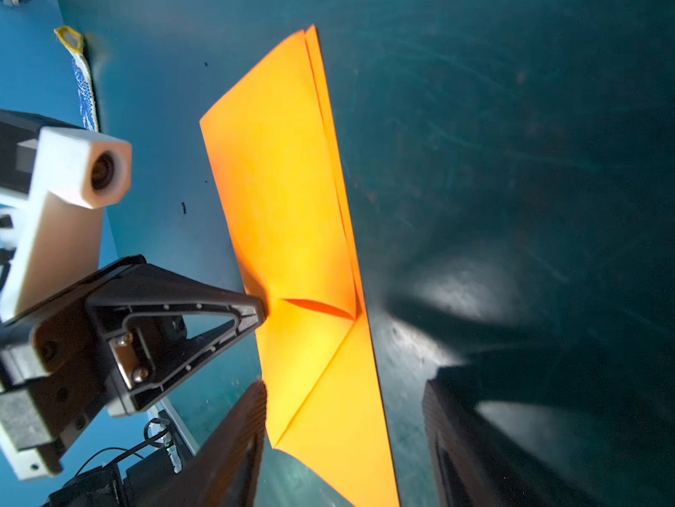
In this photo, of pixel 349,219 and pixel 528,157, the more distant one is pixel 349,219.
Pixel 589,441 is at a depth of 7 centimeters.
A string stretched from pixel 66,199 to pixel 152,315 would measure 6 centimeters.
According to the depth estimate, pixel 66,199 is 13 centimeters from the camera.
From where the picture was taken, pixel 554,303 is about 7 centimeters away.
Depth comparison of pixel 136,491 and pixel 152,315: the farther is pixel 136,491.
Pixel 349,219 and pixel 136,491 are 49 centimeters apart.
